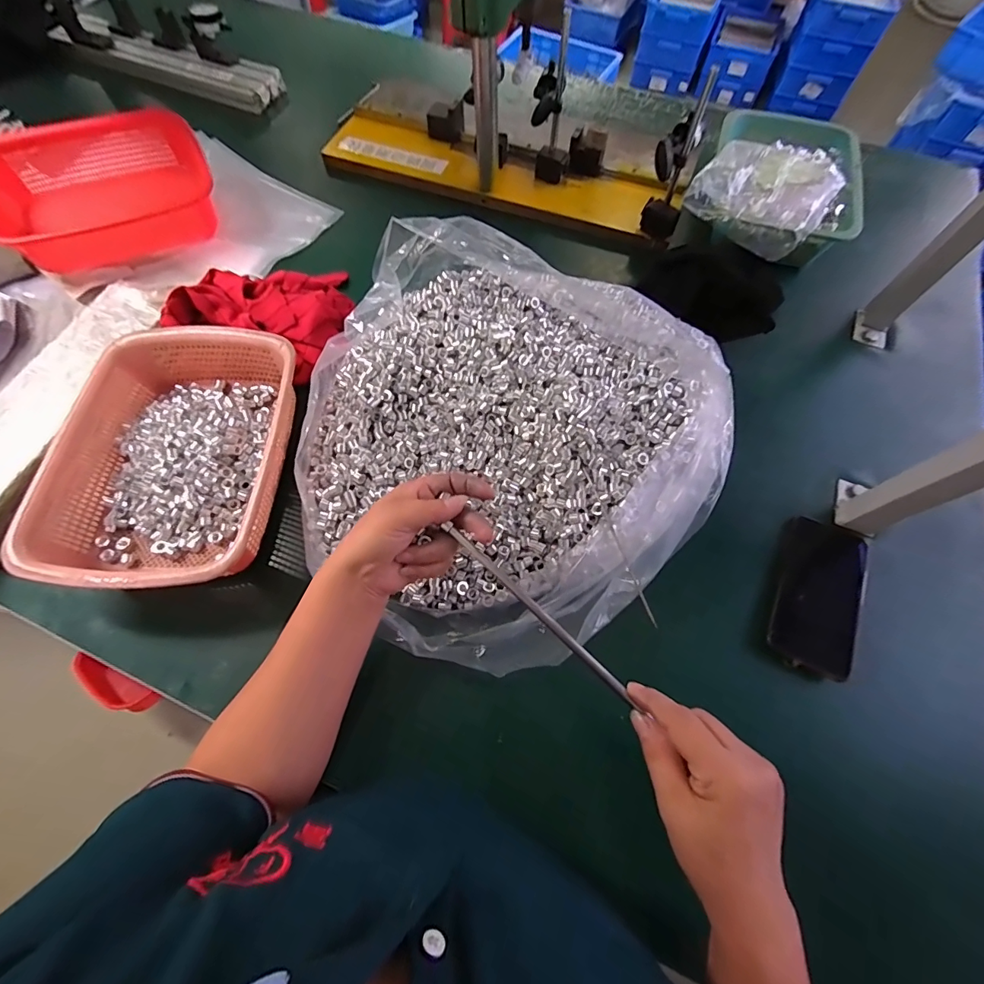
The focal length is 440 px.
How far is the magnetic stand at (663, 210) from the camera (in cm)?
59.3
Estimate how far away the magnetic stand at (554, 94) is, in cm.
65.4
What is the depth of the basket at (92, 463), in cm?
47.7
